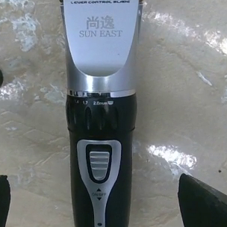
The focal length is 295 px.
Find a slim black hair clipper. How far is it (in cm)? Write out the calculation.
Position in the image: (102, 134)
Edge pixels: (67, 124), (135, 123)
Size in the image = sqrt((135 - 67)^2 + (124 - 123)^2) = 68 px
Actual size: about 3.8 cm
Distance from the camera = focal length * actual size / size in the image = 295 * 3.8 / 68 = 16.5 cm
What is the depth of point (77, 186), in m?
0.174
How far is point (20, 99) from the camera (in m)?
0.195
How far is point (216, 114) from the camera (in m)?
0.191
